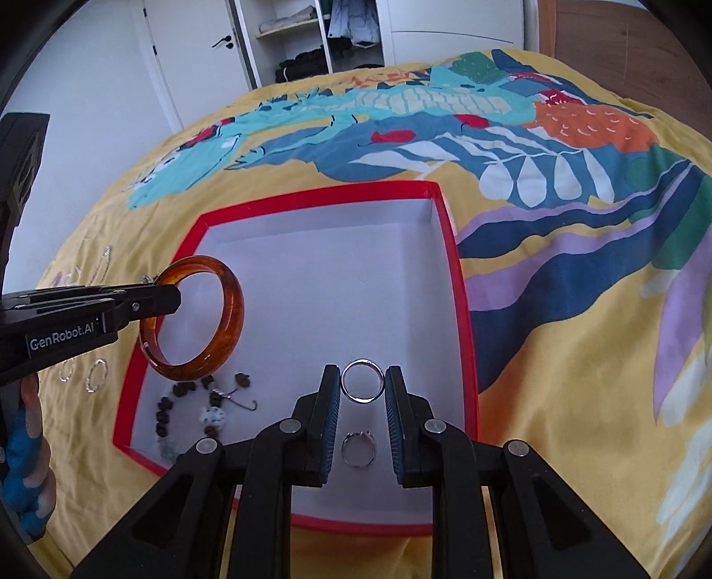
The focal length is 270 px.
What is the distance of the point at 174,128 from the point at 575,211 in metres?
2.714

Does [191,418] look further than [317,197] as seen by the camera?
No

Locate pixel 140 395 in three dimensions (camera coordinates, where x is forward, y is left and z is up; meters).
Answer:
(0.136, 0.153, -0.063)

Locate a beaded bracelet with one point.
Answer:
(177, 414)

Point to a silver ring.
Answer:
[363, 386]

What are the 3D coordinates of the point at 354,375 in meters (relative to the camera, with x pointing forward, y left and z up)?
(0.149, 0.004, -0.040)

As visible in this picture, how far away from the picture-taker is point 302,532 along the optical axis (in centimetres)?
10.0

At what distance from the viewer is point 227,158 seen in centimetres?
38.6

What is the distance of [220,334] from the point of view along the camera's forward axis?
126 mm

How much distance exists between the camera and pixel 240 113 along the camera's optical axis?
61.6 centimetres

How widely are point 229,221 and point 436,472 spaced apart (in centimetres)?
23.7

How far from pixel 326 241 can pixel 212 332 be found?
113 mm

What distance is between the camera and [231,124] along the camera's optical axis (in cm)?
53.8

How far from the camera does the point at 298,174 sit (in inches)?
11.03

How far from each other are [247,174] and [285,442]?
0.352 metres

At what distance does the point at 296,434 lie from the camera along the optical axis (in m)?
0.073

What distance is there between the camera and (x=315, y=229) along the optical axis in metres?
0.223

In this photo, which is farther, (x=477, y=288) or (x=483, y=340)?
(x=477, y=288)

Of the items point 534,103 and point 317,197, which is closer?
point 317,197
